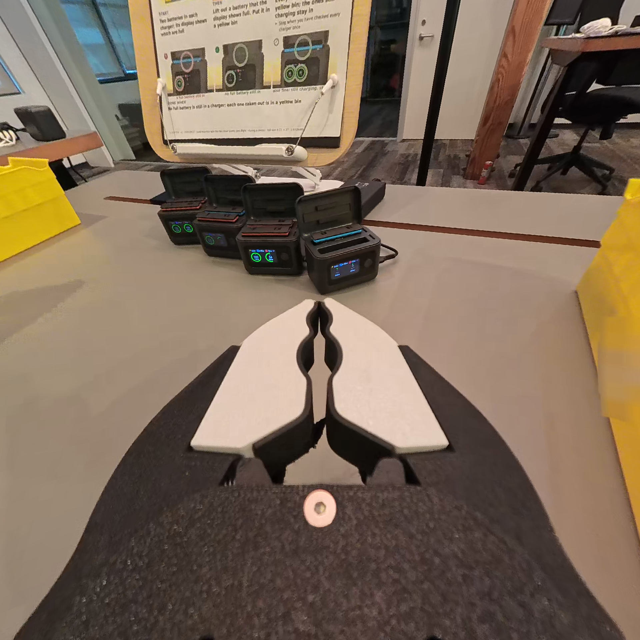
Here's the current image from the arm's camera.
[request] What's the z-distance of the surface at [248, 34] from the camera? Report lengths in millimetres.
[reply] Close to 334 millimetres.
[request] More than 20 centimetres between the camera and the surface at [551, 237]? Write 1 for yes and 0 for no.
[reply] 1
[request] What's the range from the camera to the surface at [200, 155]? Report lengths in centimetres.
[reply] Estimated at 38.9 centimetres.
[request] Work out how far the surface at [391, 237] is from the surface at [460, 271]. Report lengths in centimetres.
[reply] Close to 11.1 centimetres.
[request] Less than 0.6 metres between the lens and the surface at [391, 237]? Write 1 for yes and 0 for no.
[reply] 1
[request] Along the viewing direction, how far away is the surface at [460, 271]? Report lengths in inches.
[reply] About 12.4 inches.
